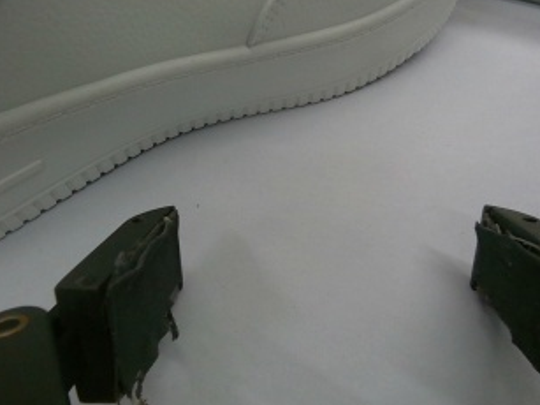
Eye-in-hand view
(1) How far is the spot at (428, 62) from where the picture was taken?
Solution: Approximately 165 mm.
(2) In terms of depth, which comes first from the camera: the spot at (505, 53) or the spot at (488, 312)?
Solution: The spot at (488, 312).
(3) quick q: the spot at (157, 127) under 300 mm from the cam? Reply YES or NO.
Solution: YES.
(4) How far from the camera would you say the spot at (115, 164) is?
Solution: Approximately 131 mm.
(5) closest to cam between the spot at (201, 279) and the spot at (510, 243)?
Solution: The spot at (510, 243).
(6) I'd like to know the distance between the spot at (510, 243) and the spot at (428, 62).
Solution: Approximately 119 mm.
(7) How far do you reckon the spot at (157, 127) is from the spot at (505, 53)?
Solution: Approximately 155 mm.
